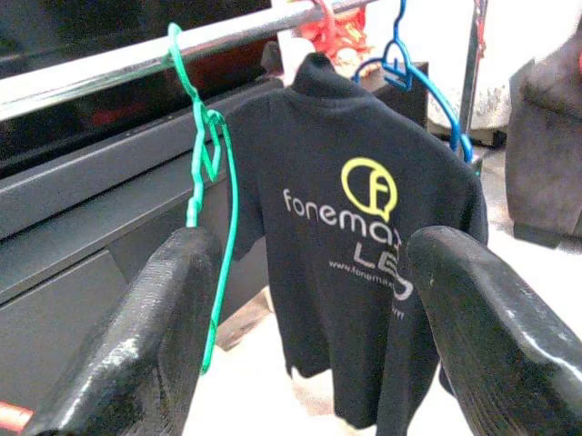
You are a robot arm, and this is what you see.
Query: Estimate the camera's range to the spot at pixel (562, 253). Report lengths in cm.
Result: 114.8
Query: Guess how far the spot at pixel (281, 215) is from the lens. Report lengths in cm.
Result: 53.6
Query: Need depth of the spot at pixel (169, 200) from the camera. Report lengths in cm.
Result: 67.6
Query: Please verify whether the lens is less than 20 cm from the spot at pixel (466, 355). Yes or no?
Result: yes
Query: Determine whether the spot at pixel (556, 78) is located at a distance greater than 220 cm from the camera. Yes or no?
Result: no
